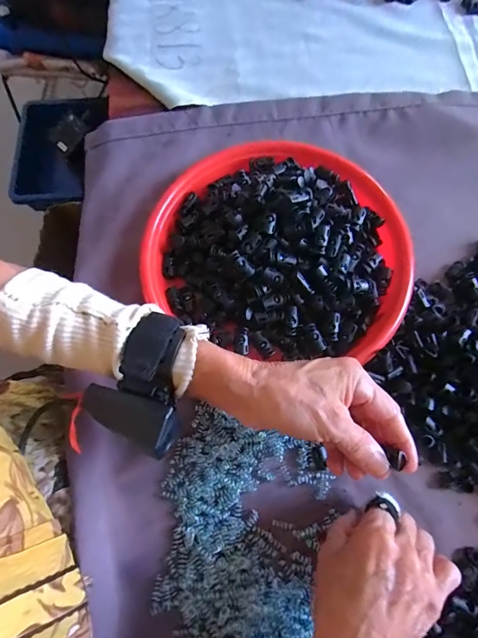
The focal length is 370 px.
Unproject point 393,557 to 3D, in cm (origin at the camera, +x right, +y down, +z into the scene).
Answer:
(9.9, 15.2, 23.8)

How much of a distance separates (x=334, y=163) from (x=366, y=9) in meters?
0.278

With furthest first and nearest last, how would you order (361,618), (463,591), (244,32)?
1. (244,32)
2. (463,591)
3. (361,618)

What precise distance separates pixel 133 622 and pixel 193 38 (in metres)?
0.634

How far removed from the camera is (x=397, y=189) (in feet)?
1.355

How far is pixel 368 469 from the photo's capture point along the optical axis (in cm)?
25.1

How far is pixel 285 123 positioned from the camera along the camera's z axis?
0.434 metres

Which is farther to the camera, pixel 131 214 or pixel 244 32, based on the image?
pixel 244 32

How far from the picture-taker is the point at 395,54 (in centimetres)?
46.6

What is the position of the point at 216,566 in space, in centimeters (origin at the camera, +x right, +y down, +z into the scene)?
(-1.8, 19.6, 29.6)

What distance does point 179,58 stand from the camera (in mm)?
477

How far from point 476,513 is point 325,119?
0.425m

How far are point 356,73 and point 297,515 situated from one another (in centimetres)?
50.0

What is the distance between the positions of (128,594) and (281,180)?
39.0cm

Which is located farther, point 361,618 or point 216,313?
point 216,313

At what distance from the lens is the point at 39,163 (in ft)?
2.610

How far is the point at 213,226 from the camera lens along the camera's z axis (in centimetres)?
36.3

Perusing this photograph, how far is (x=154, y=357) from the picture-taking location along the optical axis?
243 mm

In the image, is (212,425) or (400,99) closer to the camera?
(212,425)

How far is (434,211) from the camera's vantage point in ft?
1.312

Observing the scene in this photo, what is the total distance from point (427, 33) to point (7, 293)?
57.0 cm

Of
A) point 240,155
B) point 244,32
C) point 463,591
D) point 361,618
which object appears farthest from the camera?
point 244,32

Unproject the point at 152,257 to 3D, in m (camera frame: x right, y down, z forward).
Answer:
(-0.086, -0.061, 0.371)
